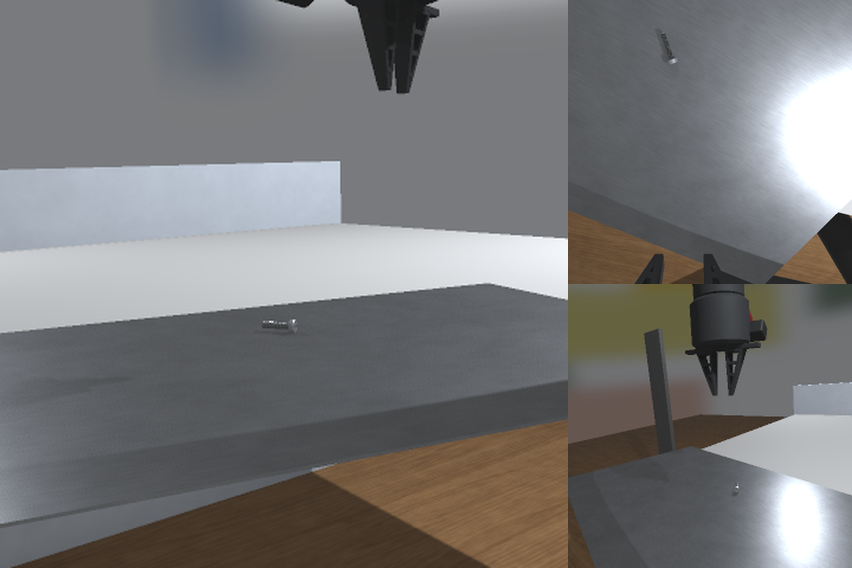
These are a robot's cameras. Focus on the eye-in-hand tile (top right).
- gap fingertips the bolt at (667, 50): 21.3 centimetres
